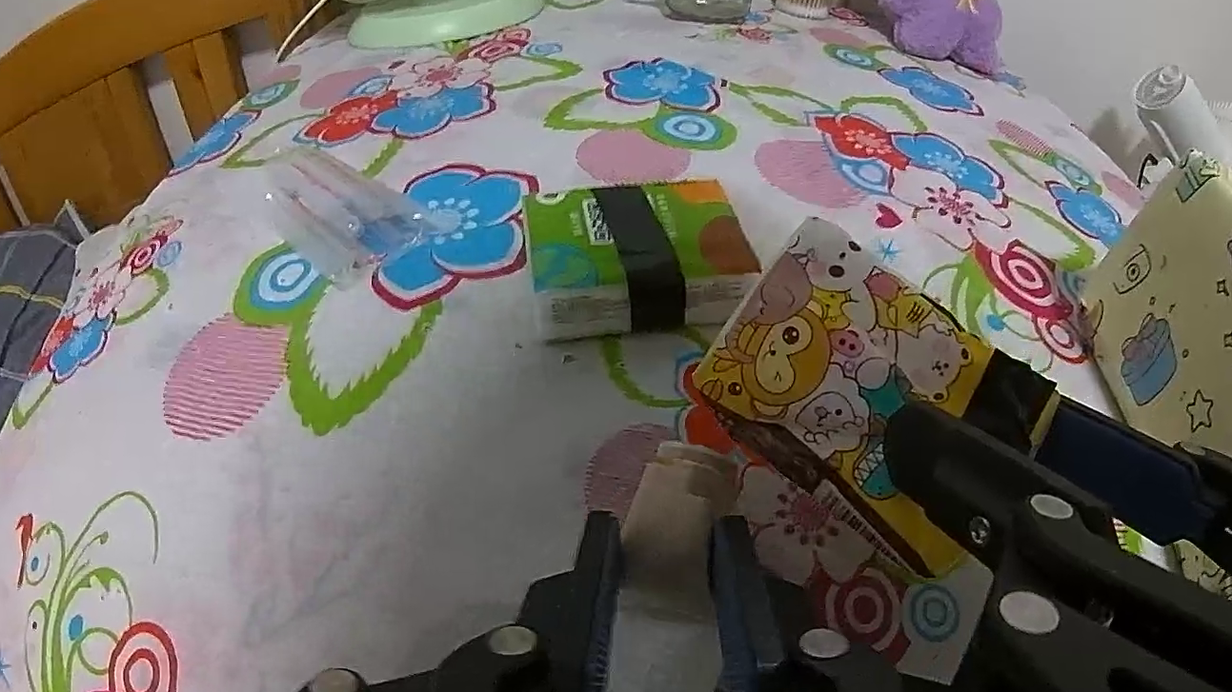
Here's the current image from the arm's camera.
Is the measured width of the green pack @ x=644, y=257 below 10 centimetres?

Yes

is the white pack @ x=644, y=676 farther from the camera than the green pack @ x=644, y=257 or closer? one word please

Closer

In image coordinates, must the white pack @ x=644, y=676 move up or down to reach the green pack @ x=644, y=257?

Up

